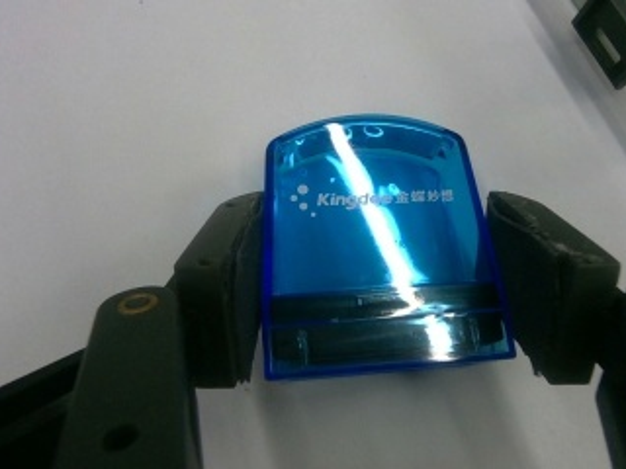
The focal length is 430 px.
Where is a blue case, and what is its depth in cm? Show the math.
Pixel: (382, 294)
Edges: (366, 116), (390, 367)
Apparent span = √((390 - 366)² + (367 - 116)²) = 252 px
Actual span ≈ 5.3 cm
Distance from the camera = focal length × actual span / apparent span = 430 × 5.3 / 252 = 9.0 cm
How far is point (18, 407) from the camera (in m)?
0.06
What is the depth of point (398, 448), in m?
0.09
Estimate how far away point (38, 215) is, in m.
0.11
